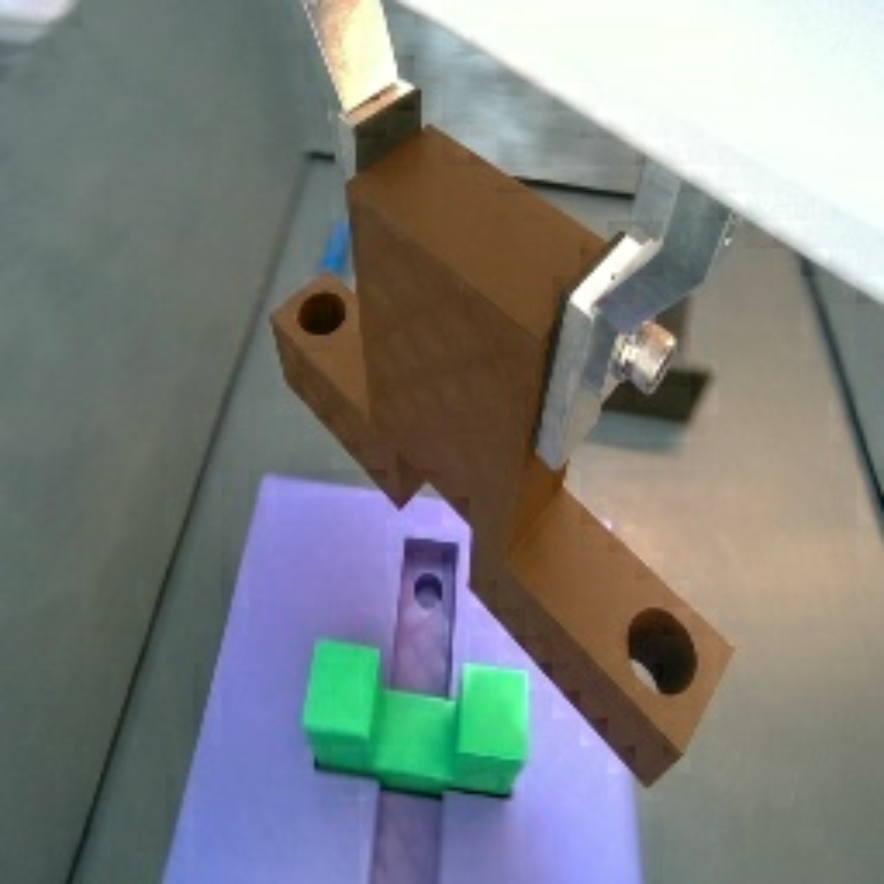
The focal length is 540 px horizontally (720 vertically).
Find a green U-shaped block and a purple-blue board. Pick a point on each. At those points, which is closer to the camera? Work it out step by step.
Green U-shaped block: at (478, 740), depth ≈ 23.8 cm
Purple-blue board: at (319, 561), depth ≈ 33.2 cm
Depths: 23.8 < 33.2
Answer: green U-shaped block
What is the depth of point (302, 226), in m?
0.561
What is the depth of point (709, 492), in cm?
42.9
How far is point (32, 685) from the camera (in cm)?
29.9
